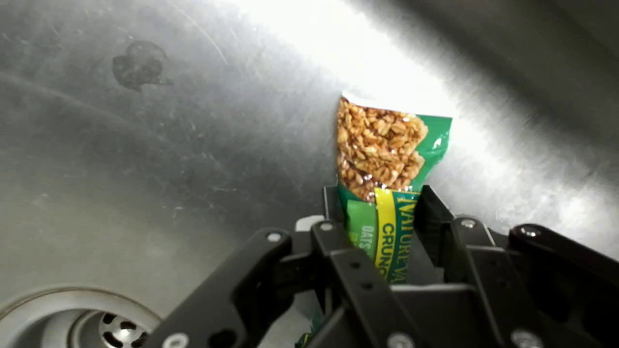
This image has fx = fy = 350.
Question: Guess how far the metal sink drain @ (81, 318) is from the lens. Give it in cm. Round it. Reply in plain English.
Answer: 22 cm, roughly.

